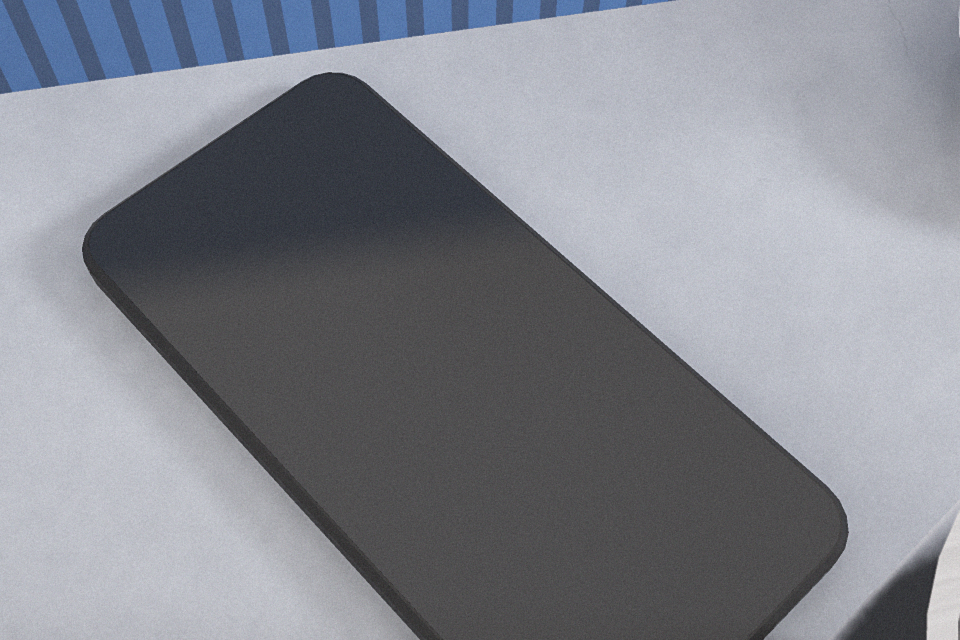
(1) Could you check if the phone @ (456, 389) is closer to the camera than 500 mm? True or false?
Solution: True.
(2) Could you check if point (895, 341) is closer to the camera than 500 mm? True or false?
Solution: True.
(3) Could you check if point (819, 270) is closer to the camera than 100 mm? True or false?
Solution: False.
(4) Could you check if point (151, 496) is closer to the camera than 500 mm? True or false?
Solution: True.
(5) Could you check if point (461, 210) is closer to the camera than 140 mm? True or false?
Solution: False.
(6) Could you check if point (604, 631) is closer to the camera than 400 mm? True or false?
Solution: True.
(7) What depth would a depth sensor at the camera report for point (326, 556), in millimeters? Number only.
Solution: 233
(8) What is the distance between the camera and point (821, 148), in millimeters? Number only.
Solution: 283
